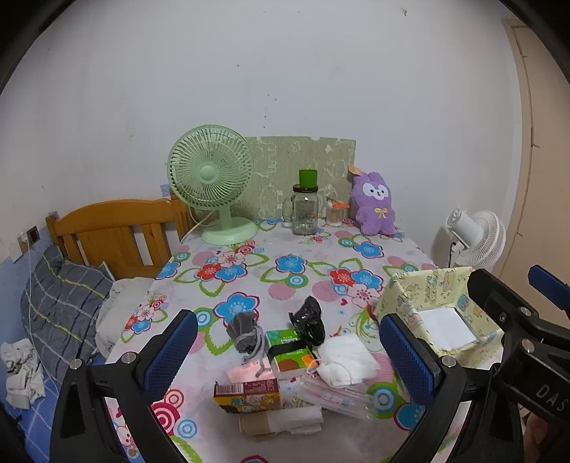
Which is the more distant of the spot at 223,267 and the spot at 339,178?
the spot at 339,178
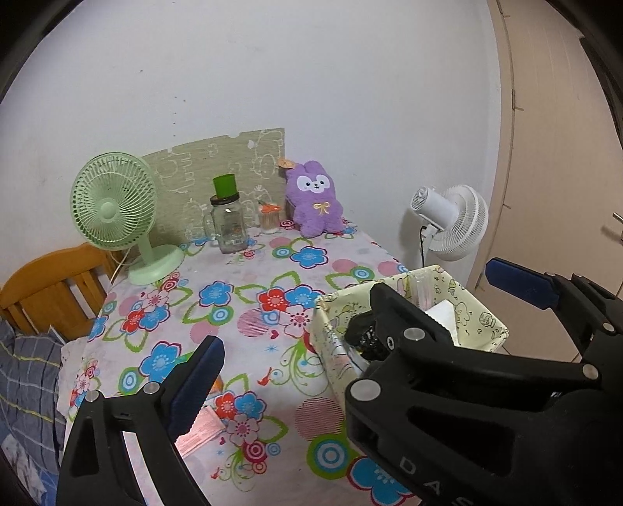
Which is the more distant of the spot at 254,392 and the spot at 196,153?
the spot at 196,153
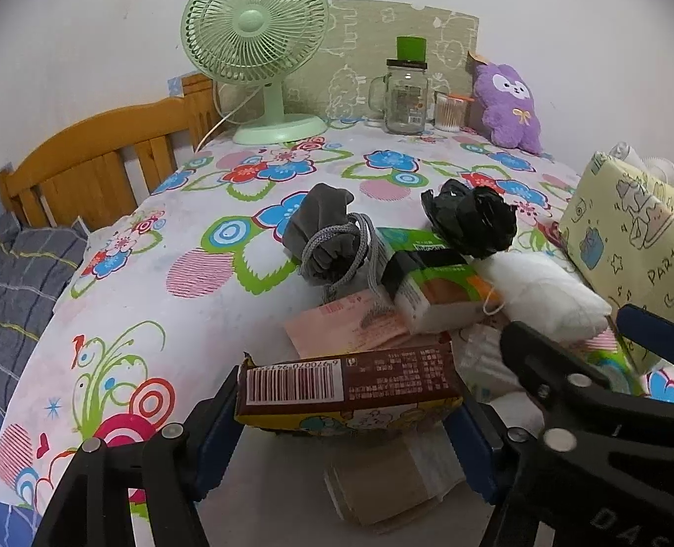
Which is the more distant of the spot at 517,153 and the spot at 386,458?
the spot at 517,153
